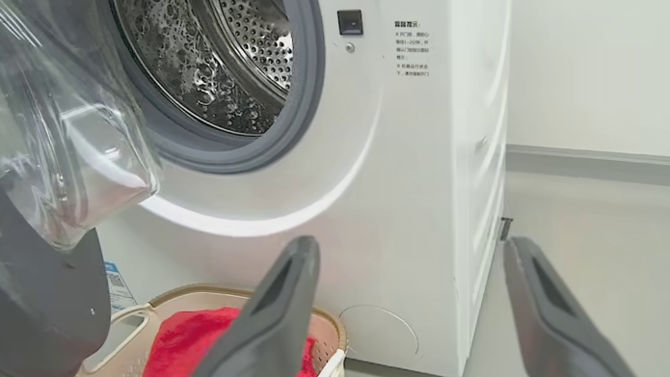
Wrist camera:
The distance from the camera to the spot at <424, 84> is 42 cm.
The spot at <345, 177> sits 50 cm from the camera.
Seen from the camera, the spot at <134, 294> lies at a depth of 76 cm.
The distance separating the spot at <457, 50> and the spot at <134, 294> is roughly 61 cm.
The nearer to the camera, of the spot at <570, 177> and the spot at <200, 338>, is the spot at <200, 338>.
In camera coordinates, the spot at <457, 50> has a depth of 40 cm.
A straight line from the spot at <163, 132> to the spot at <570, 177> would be 87 cm long.
